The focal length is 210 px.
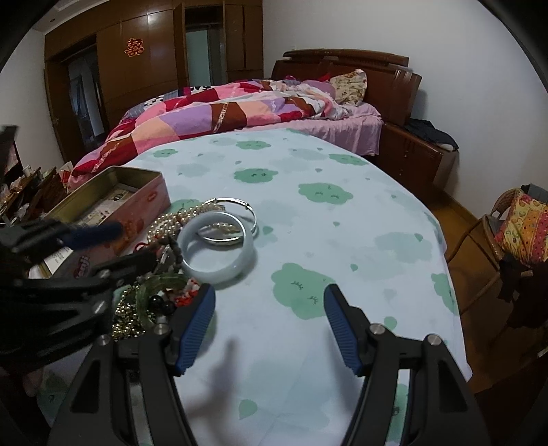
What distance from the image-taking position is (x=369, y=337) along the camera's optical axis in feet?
0.227

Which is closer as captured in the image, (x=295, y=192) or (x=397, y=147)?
(x=295, y=192)

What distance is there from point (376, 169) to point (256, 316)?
305 millimetres

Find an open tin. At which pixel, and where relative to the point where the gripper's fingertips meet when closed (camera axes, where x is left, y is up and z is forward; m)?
(113, 202), offset (0.246, 0.086, 0.137)

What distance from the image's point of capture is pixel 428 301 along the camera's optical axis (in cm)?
13.7

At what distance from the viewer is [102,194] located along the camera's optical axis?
0.893 feet

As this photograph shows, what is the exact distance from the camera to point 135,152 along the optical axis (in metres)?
0.743

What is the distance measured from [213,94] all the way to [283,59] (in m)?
2.178

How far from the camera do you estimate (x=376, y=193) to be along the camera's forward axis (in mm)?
255

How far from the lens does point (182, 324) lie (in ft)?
0.247

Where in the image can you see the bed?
(240,113)

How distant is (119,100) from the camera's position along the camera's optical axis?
202.0 cm

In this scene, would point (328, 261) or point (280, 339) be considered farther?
point (328, 261)

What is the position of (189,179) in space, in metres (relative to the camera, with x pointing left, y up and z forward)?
(0.123, 0.085, 0.307)

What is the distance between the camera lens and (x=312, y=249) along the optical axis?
19.7 centimetres

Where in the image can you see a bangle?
[218, 252]

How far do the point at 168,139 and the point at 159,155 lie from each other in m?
0.538

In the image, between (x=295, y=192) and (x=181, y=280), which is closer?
(x=181, y=280)

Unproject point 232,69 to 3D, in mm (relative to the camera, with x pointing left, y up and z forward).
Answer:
(557, 2577, 2513)

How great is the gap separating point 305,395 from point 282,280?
0.311 ft

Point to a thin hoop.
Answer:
[236, 214]
